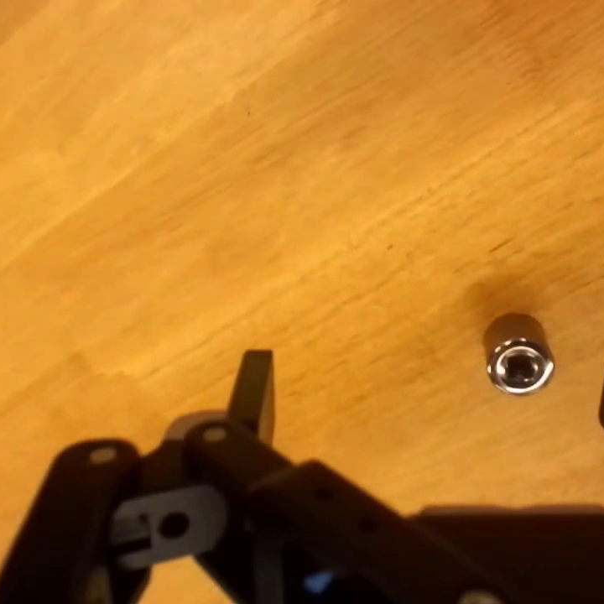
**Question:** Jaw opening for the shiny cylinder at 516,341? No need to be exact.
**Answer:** 1 inch.

